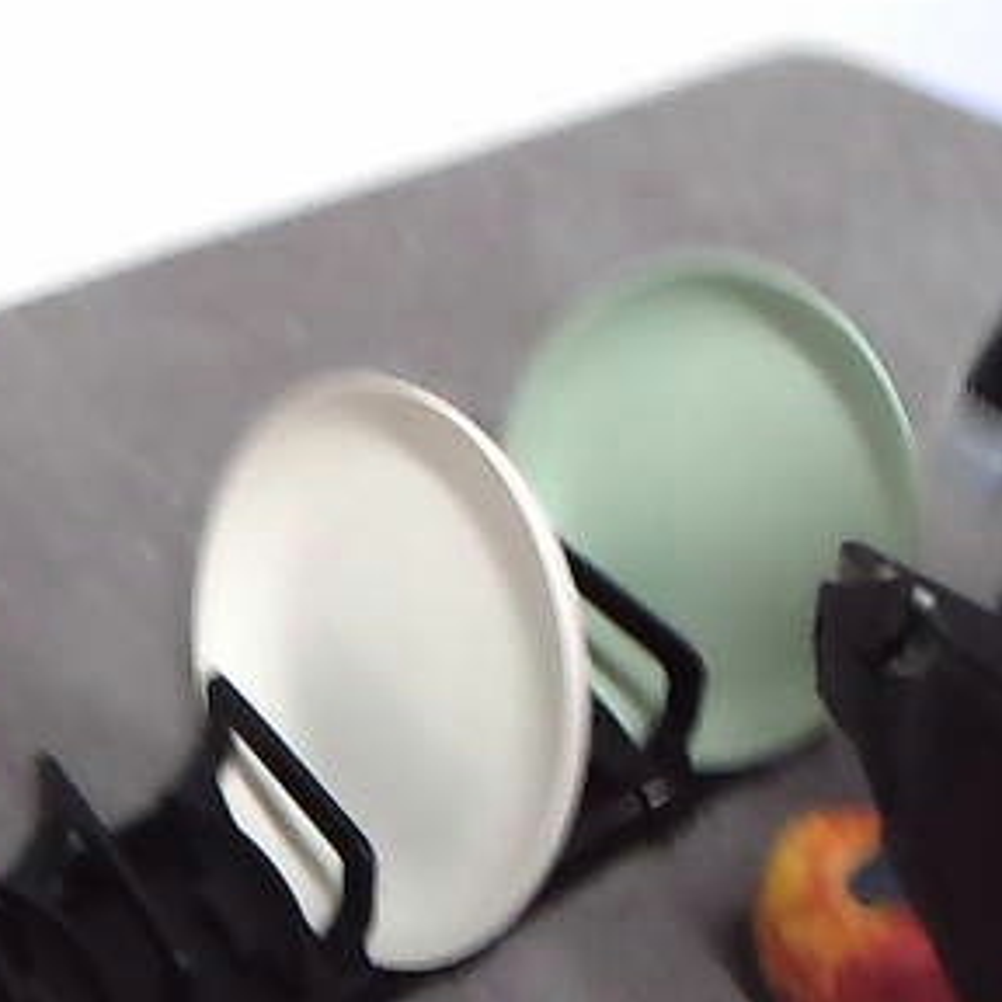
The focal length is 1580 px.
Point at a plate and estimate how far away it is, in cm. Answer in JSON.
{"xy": [380, 593], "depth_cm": 58.5}
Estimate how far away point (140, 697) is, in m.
0.690
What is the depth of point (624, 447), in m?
0.679
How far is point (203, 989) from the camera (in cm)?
54.8
